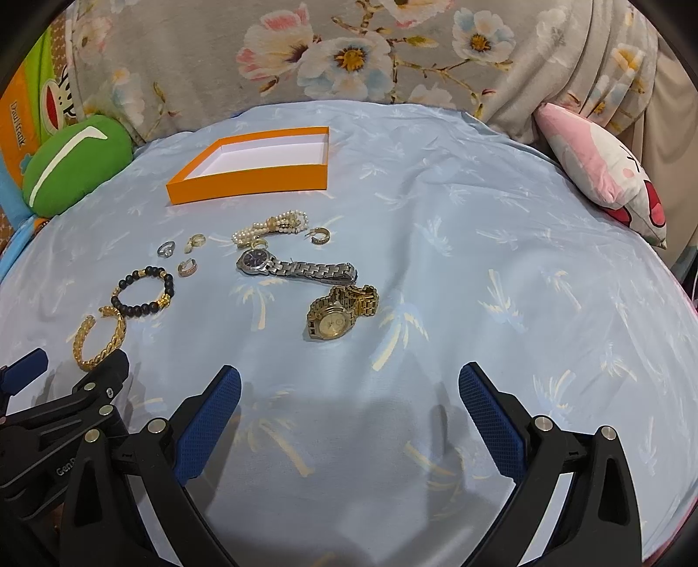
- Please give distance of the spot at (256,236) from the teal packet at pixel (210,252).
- no teal packet visible
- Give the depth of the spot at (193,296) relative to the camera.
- approx. 176mm
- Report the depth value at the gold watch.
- approx. 151mm
